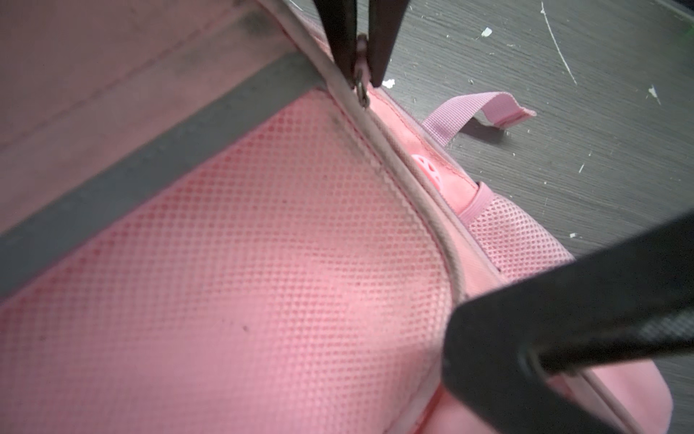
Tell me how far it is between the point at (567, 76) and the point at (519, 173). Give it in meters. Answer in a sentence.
That's roughly 0.109 m.

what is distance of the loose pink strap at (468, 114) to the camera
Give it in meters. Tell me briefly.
Depth: 0.178 m.

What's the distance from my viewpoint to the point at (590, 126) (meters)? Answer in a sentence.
The camera is 0.223 m from the point at (590, 126).

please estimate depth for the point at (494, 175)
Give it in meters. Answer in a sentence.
I'd estimate 0.195 m.

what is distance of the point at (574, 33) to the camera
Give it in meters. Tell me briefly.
Somewhere near 0.233 m.

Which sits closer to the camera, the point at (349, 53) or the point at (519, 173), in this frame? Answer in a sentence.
The point at (349, 53) is closer.

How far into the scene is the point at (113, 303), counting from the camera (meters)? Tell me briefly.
Estimated at 0.051 m.

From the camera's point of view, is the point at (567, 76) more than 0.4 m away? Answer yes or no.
No

